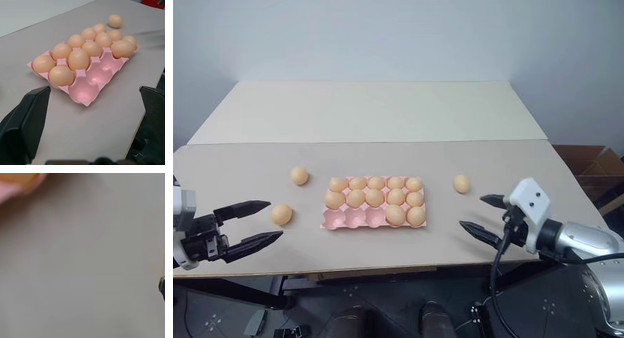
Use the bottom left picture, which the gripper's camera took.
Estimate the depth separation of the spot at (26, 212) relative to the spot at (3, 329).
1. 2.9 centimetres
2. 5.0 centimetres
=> 2
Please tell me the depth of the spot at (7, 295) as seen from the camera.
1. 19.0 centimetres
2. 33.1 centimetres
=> 1
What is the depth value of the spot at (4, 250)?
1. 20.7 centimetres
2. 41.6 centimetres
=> 1
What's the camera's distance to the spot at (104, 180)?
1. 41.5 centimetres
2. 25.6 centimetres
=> 2
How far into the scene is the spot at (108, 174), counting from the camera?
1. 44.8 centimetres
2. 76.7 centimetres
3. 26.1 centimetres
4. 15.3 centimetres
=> 3
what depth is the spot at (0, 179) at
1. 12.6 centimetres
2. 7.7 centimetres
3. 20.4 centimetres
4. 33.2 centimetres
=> 3
